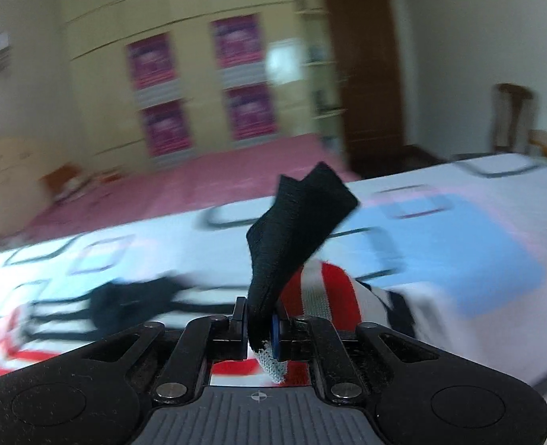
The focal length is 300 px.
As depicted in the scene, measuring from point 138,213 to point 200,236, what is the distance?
1013 mm

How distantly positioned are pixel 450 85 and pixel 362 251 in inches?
107.98

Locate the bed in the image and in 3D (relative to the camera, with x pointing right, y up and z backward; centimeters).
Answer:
[498,268], at (27.6, -5.3, -28.4)

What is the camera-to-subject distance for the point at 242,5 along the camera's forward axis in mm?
2008

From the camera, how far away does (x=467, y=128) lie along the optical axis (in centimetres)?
214.8

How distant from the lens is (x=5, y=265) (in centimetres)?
50.9

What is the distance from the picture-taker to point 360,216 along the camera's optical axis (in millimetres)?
458

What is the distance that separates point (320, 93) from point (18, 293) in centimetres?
291.4

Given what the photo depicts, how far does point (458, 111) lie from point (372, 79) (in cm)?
103.0

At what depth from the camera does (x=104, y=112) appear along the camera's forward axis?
2223 mm

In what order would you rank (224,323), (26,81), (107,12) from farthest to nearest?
1. (107,12)
2. (26,81)
3. (224,323)

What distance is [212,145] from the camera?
2516mm

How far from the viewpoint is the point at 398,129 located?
3.118m

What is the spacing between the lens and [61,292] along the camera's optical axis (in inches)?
15.15

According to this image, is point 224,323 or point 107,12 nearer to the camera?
point 224,323

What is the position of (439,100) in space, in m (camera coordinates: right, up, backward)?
(1.669, 1.225, -2.462)

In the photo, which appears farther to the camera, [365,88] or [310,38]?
[365,88]

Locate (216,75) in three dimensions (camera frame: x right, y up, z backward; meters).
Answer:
(-0.468, 1.247, -2.261)

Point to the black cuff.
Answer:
(295,236)
